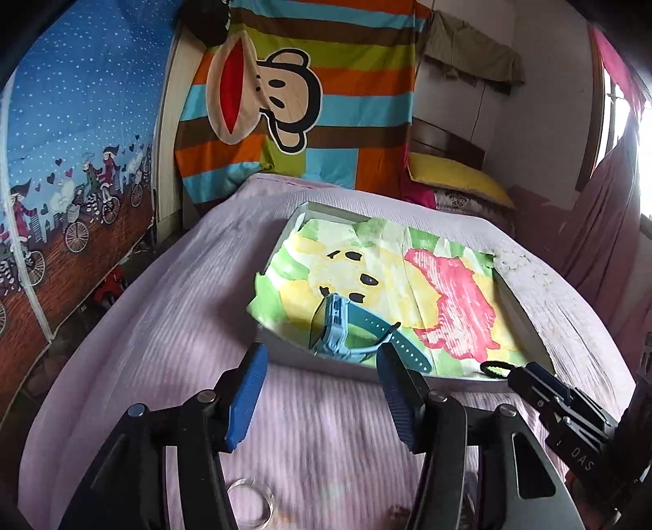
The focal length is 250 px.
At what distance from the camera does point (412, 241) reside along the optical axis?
363 mm

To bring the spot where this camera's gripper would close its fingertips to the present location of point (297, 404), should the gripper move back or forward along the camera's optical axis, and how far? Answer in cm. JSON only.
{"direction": "forward", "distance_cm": 2.7}

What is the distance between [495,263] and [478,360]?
0.283m

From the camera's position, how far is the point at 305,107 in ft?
3.779

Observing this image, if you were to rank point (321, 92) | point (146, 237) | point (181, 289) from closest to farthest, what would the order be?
point (181, 289)
point (146, 237)
point (321, 92)

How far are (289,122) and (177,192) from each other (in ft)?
2.358

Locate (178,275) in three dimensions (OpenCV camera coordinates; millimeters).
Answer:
(-153, -9, 237)

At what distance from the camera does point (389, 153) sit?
1.222 meters

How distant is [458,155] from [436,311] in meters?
1.681

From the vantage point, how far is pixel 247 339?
18.4 centimetres

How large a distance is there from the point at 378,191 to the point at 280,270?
1.210 meters

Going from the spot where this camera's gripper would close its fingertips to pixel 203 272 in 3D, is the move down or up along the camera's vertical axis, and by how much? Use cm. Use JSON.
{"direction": "up", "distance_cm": 4.6}

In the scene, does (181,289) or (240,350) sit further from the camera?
(181,289)

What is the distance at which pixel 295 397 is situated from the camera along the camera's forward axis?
0.530 feet

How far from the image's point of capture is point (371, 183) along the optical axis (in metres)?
1.293

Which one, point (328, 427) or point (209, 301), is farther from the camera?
point (209, 301)

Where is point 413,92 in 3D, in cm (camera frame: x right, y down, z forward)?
(52.7, -111.3, 106.8)

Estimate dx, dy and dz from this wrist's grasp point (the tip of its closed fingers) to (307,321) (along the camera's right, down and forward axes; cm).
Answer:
(-1.2, -0.2, 8.5)

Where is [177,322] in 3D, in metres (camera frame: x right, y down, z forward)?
(-0.112, 0.029, 0.170)

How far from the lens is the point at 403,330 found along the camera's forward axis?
0.242 m

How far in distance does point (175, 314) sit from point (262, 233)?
16.7 centimetres

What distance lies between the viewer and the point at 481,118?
124.6 centimetres

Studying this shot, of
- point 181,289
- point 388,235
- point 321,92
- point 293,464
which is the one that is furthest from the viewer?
point 321,92

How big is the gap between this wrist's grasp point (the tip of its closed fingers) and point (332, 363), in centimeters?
4.1

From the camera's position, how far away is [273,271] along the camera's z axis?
0.222 m

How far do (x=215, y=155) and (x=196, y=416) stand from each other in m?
1.254

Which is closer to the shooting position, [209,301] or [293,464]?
[293,464]
